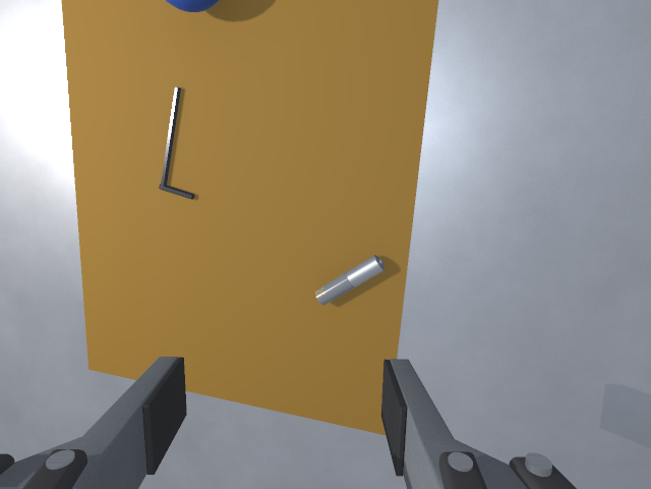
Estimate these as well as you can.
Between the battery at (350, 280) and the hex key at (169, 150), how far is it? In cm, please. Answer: 14.1
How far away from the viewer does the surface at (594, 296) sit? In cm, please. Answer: 21.3
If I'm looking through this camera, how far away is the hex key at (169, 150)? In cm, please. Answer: 25.2
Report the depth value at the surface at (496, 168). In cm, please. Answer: 21.2
